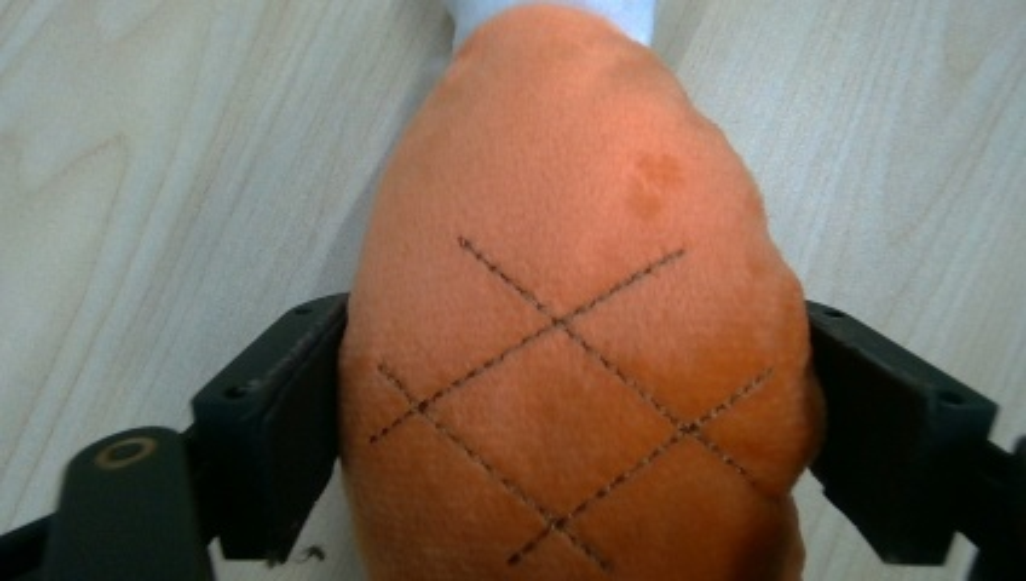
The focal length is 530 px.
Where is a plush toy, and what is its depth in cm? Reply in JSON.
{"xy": [581, 410], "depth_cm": 6.2}
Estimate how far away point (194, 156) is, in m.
0.115
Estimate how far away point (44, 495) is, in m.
0.111
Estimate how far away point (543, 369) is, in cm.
6.3
